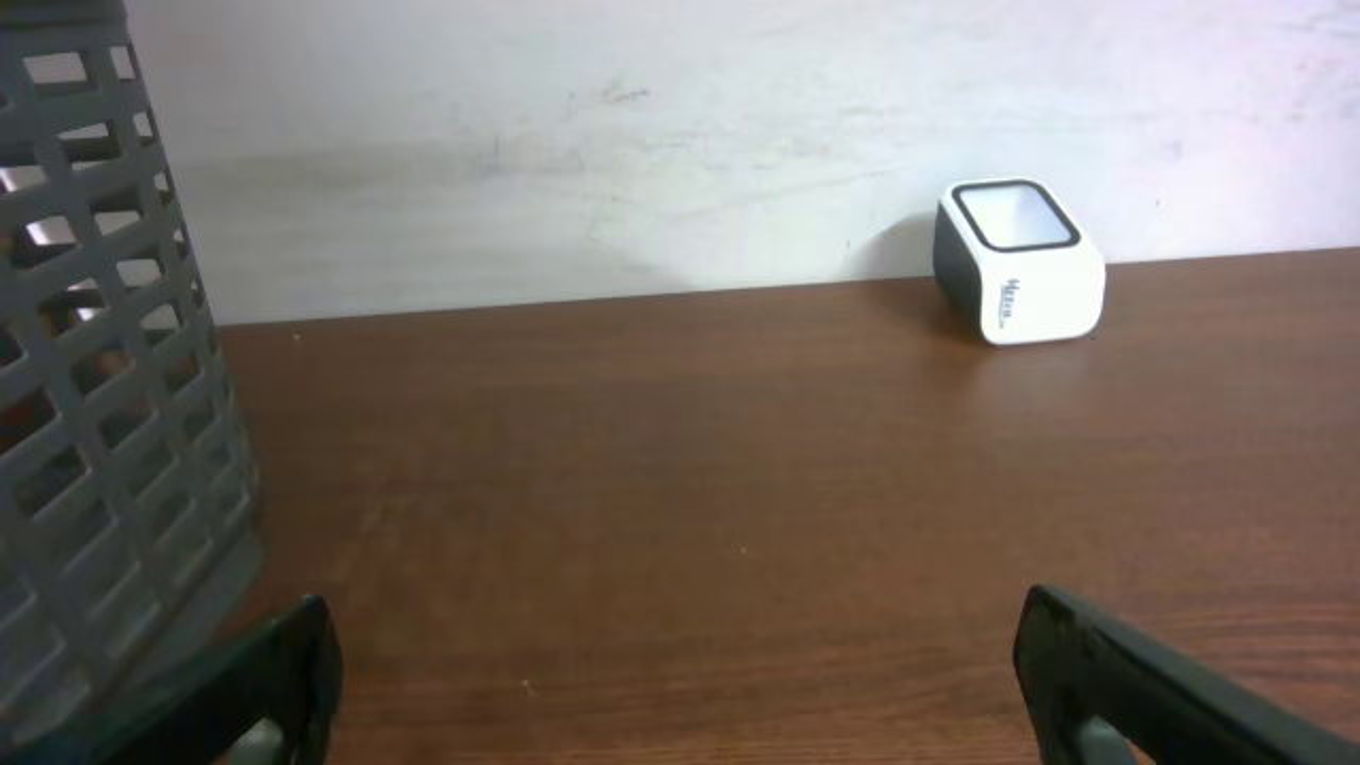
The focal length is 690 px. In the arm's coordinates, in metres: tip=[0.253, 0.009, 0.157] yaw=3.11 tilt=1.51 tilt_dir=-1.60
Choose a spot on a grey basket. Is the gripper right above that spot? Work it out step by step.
Grey basket: pixel (130, 479)
Spot straight below the gripper: below the image
Gap right in the image ≈ -0.218 m
Gap up in the image ≈ 0.142 m
Image right, in the arm's axes = (cos(yaw), sin(yaw)) = (cos(3.11), sin(3.11)) = (-1.000, 0.032)
Image up, in the arm's axes = (-sin(yaw), cos(yaw)) = (-0.032, -1.000)
Move = gap right × image right + gap up × image up = -0.218 × (-1.000, 0.032) + 0.142 × (-0.032, -1.000) = (0.213, -0.149) m
Goal = tip + move = (0.253, 0.009) + (0.213, -0.149) = (0.466, -0.140) m
Length of the move = √(0.213² + (-0.149)²) = 0.260 m
Lined up (within 0.02 m)? 0.260 ≥ 0.02, so no
